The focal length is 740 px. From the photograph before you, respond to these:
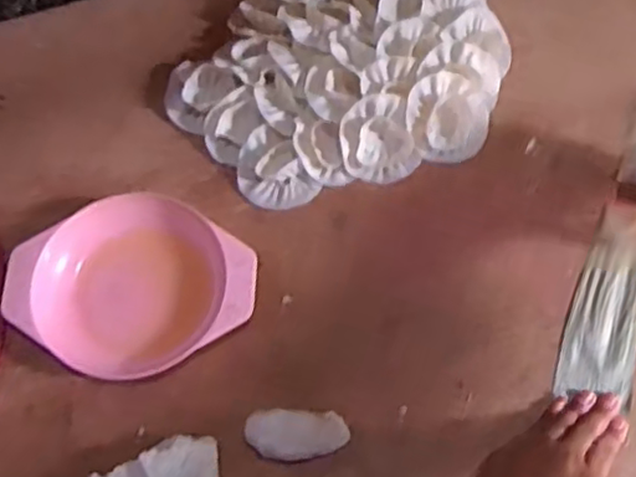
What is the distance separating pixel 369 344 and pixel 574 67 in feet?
1.023

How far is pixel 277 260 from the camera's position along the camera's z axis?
61.4 cm

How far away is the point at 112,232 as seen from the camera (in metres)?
0.606

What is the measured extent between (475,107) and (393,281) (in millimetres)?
165

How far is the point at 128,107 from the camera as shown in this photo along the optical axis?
0.685m

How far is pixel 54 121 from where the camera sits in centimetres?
69.4

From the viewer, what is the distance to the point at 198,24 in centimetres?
70.2

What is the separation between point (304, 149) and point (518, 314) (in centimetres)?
22.3

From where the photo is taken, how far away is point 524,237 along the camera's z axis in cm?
60.2

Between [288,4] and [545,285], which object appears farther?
[288,4]

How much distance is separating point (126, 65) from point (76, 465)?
0.349 meters

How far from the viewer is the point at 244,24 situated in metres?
0.685

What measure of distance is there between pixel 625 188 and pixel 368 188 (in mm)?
209

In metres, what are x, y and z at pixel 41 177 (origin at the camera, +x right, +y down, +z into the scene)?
(-0.239, -0.053, 0.675)

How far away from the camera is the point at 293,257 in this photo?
61.5 centimetres

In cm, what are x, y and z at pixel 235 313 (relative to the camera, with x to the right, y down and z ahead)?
(-6.1, 5.8, 57.2)

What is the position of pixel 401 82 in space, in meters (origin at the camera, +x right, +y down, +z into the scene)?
(0.073, -0.132, 0.627)

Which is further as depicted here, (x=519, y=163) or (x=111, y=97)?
(x=111, y=97)

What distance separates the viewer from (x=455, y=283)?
1.952 ft

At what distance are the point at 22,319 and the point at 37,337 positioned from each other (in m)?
0.019
